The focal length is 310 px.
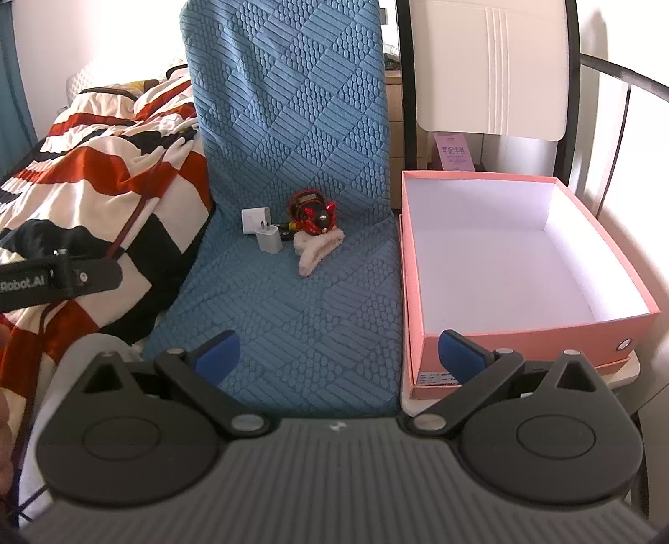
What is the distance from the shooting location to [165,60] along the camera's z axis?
3.981ft

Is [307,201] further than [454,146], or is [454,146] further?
[454,146]

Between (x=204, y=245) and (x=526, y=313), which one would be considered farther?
(x=204, y=245)

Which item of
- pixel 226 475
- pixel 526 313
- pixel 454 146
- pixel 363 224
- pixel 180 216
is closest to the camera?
pixel 226 475

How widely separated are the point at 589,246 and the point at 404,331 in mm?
331

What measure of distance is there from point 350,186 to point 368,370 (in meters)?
0.340

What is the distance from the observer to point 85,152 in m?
0.458

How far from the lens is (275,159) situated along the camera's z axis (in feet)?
1.822

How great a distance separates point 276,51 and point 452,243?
463 mm

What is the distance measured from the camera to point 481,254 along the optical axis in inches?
19.73

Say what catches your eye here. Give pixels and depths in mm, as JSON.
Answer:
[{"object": "open pink cardboard box", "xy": [523, 335], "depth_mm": 229}]

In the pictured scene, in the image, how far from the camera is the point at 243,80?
47.2cm

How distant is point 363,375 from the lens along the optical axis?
35.5 cm

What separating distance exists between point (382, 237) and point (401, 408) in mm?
319

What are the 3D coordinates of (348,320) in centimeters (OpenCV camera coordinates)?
(1.3, 9.0, 42.6)

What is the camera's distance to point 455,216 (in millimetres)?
546

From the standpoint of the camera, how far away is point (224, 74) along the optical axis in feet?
1.539

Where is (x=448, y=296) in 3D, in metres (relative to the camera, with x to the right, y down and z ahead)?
(0.163, 0.060, 0.437)
